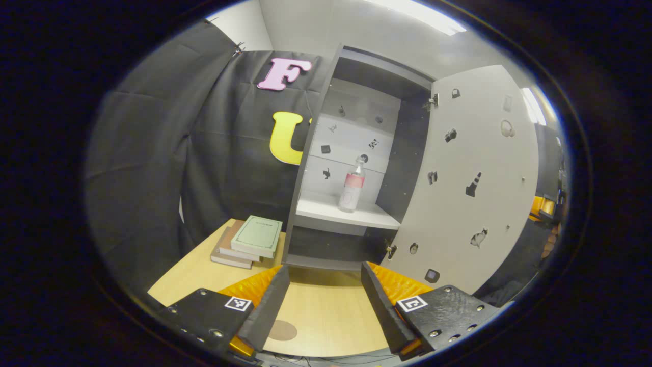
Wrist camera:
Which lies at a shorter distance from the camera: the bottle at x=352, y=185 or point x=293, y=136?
the bottle at x=352, y=185
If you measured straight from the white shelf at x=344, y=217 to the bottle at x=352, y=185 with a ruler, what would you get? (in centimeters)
13 centimeters
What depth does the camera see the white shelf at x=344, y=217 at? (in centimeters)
53 centimeters
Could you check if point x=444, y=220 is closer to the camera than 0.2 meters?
no
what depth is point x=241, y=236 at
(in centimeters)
63 centimeters
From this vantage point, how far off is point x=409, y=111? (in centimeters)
63 centimeters
